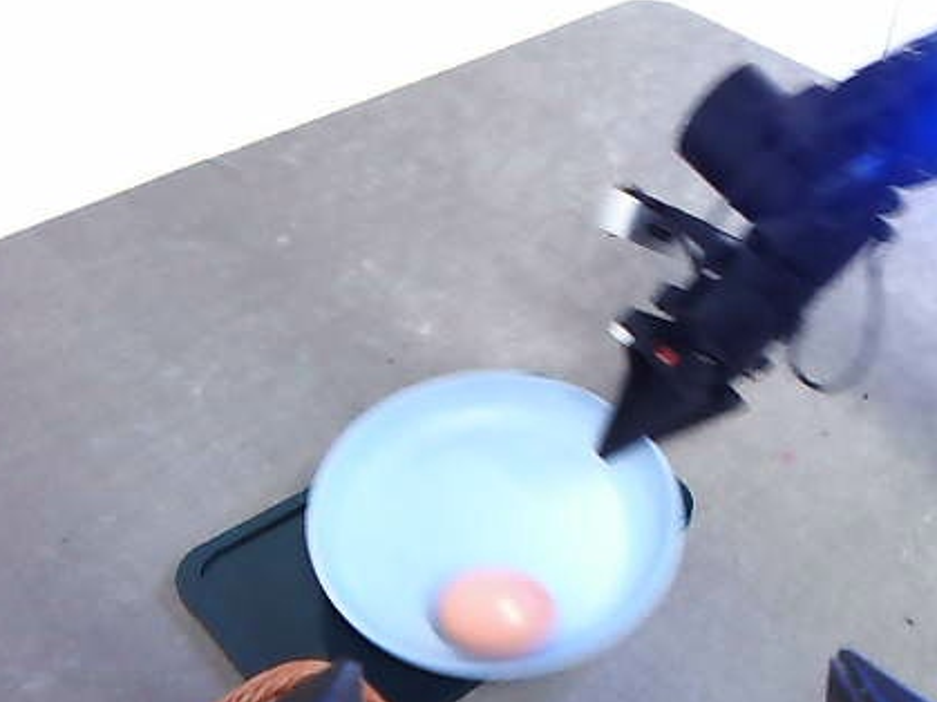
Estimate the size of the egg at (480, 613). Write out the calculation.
Actual size ≈ 6.4 cm
Opposite edges: (437, 613), (555, 613)
Apparent size = 555 - 437 = 118 px
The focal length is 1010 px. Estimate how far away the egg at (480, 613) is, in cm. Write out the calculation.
Distance = focal length · actual size / apparent size = 1010 · 6.4 / 118 = 54.8 cm
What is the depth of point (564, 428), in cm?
66.5
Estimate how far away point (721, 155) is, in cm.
48.4
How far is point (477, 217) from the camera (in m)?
0.840
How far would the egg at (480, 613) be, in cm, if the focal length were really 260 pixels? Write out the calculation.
Distance = focal length · actual size / apparent size = 260 · 6.4 / 118 = 14.1 cm
